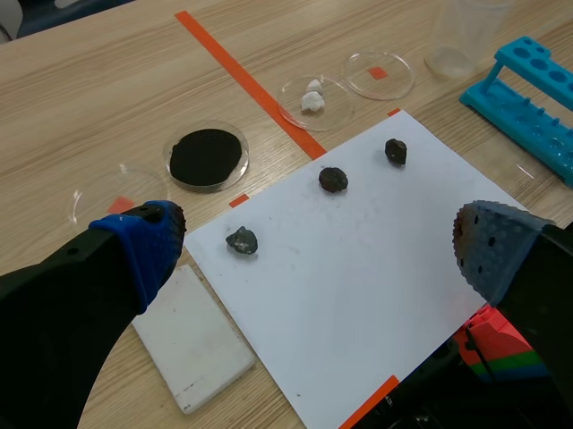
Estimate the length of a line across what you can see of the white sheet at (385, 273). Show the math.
Actual size: about 21.1 cm
Endpoints: (311, 163), (436, 349)
Size in the image = sqrt((436 - 311)^2 + (349 - 163)^2) = 224 px
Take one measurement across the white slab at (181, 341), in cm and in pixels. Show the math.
Actual size: about 6.3 cm
Endpoints: (153, 361), (225, 312)
Size in the image = sqrt((225 - 153)^2 + (361 - 312)^2) = 87 px
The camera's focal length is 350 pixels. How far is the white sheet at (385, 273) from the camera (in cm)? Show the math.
Distance from the camera = focal length * actual size / size in the image = 350 * 21.1 / 224 = 33.0 cm
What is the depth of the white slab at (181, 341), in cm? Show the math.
Distance from the camera = focal length * actual size / size in the image = 350 * 6.3 / 87 = 25.3 cm
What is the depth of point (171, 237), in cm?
10.6
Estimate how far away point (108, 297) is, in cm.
8.3
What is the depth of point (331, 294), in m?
0.306
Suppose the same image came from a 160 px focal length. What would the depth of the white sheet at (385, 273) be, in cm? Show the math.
Distance from the camera = focal length * actual size / size in the image = 160 * 21.1 / 224 = 15.1 cm
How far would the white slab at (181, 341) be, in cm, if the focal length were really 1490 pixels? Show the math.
Distance from the camera = focal length * actual size / size in the image = 1490 * 6.3 / 87 = 107.9 cm
